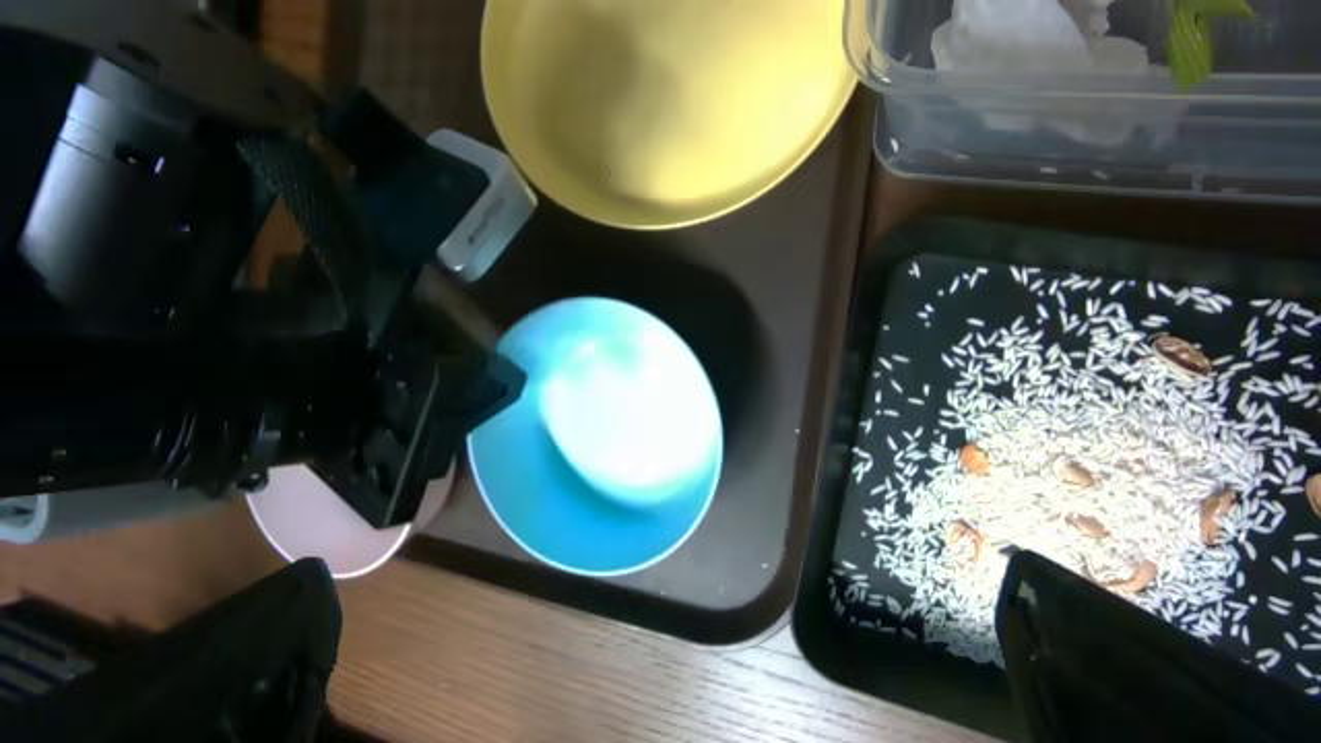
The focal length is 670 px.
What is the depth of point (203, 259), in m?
0.165
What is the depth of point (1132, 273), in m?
0.256
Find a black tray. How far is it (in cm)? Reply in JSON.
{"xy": [896, 669], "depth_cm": 28.3}
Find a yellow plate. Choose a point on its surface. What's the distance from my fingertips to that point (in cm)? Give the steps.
Where the fingertips would meet: at (653, 614), depth ≈ 9.5 cm
Yellow plate: at (667, 102), depth ≈ 31.5 cm
Ahead = object depth - fingertip depth = 31.5 - 9.5 = 22.0 cm
Right of the fingertips ≈ 0.6 cm
Down from the fingertips ≈ -16.1 cm
Straight-line distance = √(ahead² + right² + down²) = √(22.0² + 0.6² + (-16.1)²) = 27.3 cm
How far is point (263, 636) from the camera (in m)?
0.079
